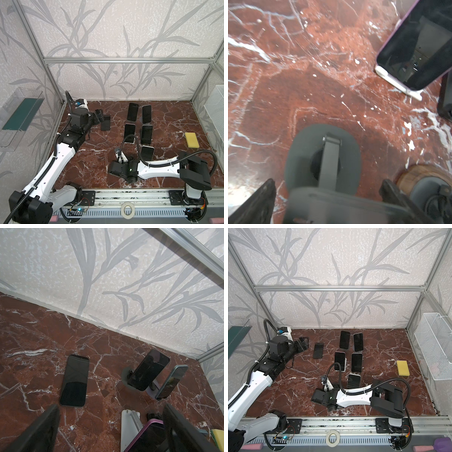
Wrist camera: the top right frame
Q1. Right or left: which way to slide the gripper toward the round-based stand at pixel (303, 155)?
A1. That's left.

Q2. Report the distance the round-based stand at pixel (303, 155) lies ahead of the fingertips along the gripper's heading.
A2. About 3.7 cm along the axis.

